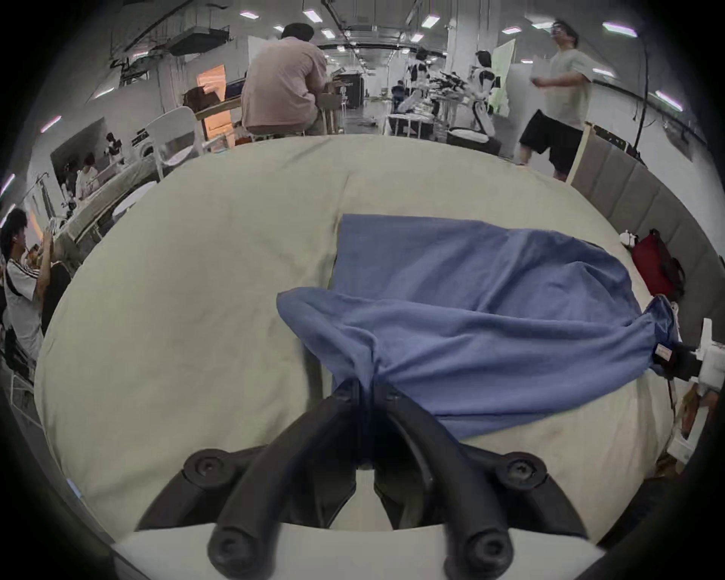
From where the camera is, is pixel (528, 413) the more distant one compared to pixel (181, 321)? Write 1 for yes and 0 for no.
0
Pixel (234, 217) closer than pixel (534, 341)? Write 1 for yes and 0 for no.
0
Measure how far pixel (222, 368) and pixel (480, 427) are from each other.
Roughly 21.4 centimeters in a straight line.
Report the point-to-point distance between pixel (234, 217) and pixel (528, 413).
Roughly 44.9 centimeters in a straight line.
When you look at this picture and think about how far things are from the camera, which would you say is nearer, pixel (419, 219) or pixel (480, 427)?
Pixel (480, 427), I think.
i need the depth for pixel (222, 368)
About 15.6 centimeters from the camera.
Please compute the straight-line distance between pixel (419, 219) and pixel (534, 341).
It comes to 20.3 centimeters.
